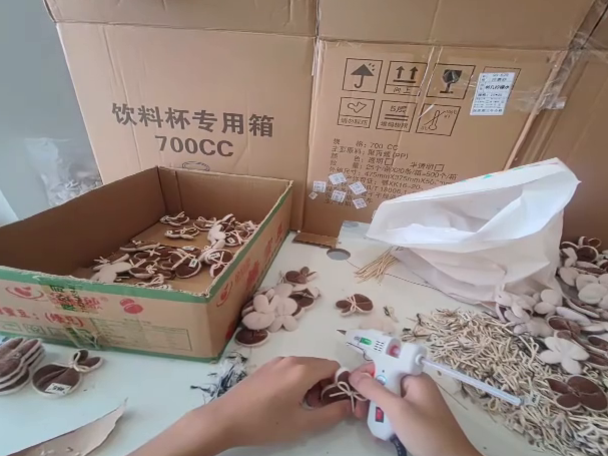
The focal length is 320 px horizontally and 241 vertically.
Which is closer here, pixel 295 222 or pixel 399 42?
pixel 399 42

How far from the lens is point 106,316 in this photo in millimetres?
376

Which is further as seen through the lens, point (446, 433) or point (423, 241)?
point (423, 241)

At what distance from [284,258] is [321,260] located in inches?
2.95

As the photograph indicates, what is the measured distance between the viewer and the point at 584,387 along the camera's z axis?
382 mm

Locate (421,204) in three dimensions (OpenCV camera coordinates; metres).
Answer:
(0.227, -0.061, 0.600)

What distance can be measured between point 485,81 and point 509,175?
0.224m

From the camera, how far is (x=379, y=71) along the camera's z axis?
0.499 m

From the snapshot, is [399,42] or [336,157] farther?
[336,157]

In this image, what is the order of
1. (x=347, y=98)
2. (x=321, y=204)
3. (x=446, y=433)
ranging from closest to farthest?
(x=446, y=433) → (x=347, y=98) → (x=321, y=204)

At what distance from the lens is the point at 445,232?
471 mm

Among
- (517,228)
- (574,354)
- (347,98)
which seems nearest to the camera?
(517,228)

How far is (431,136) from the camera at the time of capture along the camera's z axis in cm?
55.2

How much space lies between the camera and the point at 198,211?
0.749m

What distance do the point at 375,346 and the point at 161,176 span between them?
596 millimetres

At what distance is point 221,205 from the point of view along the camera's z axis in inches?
28.93

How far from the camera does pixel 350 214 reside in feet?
2.301

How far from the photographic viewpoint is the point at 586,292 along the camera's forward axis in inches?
20.71

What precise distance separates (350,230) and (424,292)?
10.38 inches

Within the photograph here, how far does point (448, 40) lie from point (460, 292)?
0.545 m

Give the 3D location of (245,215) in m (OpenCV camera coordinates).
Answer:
(-0.134, -0.040, 0.739)

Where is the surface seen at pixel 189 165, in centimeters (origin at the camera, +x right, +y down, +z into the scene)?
(-24.6, -17.9, 68.8)

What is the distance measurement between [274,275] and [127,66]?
1.870ft
